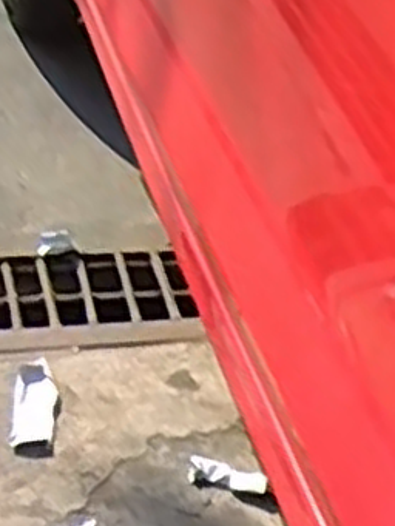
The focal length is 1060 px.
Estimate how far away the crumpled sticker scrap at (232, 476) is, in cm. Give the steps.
Endpoints: (188, 470), (268, 486)
Physical size ≈ 8.2 cm
Apparent size = √((268 - 188)² + (486 - 470)²) = 82 px
Depth = focal length · physical size / apparent size = 1060 · 8.2 / 82 = 106.0 cm
